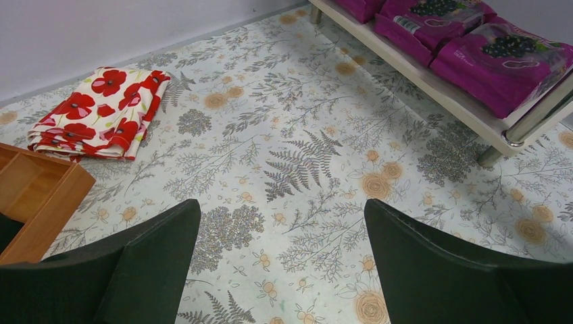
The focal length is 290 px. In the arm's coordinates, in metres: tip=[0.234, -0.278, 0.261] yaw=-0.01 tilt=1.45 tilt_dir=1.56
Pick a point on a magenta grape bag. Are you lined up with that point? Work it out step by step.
Magenta grape bag: at (502, 63)
Spot straight below the gripper: (278, 291)
Error right in the image: about 0.305 m
Error up in the image: about 0.275 m
Image right, in the arm's axes = (cos(yaw), sin(yaw)) = (cos(-0.01), sin(-0.01)) = (1.000, -0.010)
Image up, in the arm's axes = (-sin(yaw), cos(yaw)) = (0.010, 1.000)
Move = error right * image right + error up * image up = 0.305 * (1.000, -0.010) + 0.275 * (0.010, 1.000) = (0.308, 0.272) m
Goal = tip + move = (0.234, -0.278) + (0.308, 0.272) = (0.542, -0.006) m
Distance to move = sqrt(0.308^2 + 0.272^2) = 0.411 m
Lined up (within 0.02 m)? 0.411 >= 0.02, so no
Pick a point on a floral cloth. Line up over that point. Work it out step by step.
Floral cloth: at (96, 124)
Spot straight below the gripper: (278, 291)
Error right in the image: about -0.294 m
Error up in the image: about 0.236 m
Image right, in the arm's axes = (cos(yaw), sin(yaw)) = (cos(-0.01), sin(-0.01)) = (1.000, -0.010)
Image up, in the arm's axes = (-sin(yaw), cos(yaw)) = (0.010, 1.000)
Move = error right * image right + error up * image up = -0.294 * (1.000, -0.010) + 0.236 * (0.010, 1.000) = (-0.292, 0.239) m
Goal = tip + move = (0.234, -0.278) + (-0.292, 0.239) = (-0.058, -0.039) m
Distance to move = sqrt((-0.292)^2 + 0.239^2) = 0.377 m
Lined up before the move (within 0.02 m)? 0.377 >= 0.02, so no
